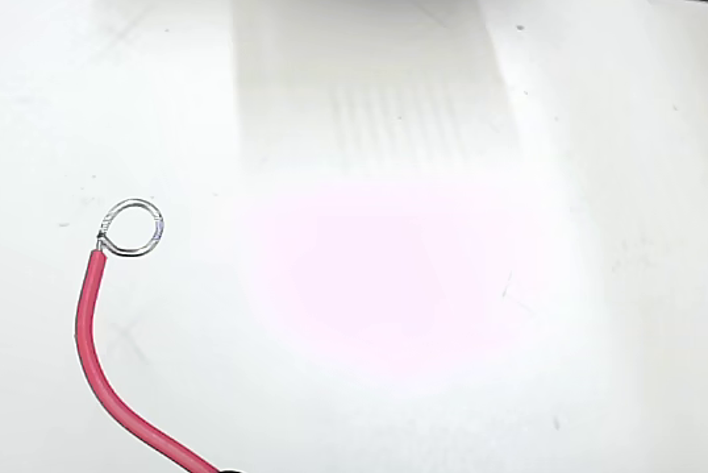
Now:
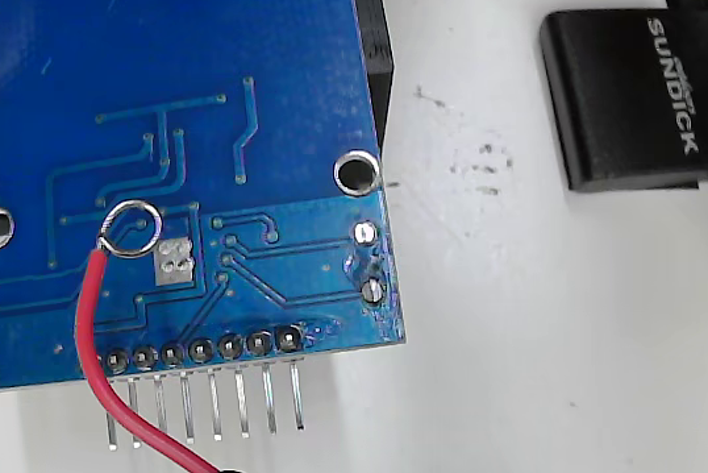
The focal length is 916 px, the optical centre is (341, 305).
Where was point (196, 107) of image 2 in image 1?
out of view
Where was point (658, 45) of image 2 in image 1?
out of view
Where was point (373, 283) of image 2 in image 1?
out of view
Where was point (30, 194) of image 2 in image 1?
out of view
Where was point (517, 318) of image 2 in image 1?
[621, 53]
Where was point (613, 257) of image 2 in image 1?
[681, 31]
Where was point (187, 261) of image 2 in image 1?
out of view
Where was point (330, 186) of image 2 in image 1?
out of view
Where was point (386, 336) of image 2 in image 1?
out of view
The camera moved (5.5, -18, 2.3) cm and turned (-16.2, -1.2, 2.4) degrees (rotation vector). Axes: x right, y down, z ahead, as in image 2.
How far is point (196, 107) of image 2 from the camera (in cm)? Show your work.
In image 1: out of view, so can't triangulate
Depth by eye: about 16.7 cm
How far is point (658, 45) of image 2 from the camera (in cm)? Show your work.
In image 1: out of view, so can't triangulate
Depth by eye: about 23.8 cm
